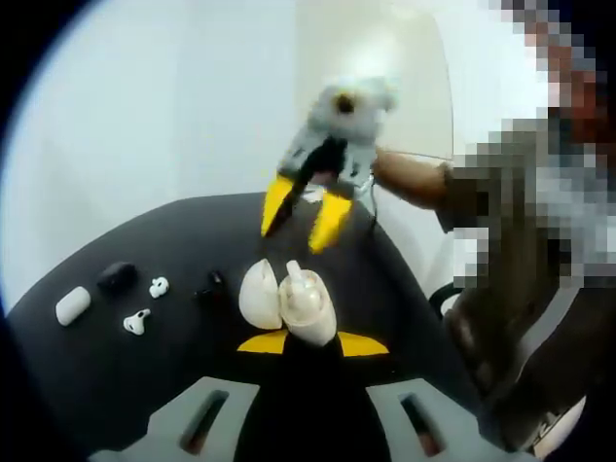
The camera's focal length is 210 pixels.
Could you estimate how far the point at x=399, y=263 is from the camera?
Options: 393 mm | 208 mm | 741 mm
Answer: 208 mm
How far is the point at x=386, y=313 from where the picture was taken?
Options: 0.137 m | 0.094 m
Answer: 0.137 m
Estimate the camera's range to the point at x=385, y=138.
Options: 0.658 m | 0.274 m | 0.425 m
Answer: 0.658 m
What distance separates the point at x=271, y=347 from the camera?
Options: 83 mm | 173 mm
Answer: 83 mm
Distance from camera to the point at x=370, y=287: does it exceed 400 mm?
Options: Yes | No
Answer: No
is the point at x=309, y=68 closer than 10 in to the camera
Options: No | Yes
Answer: No
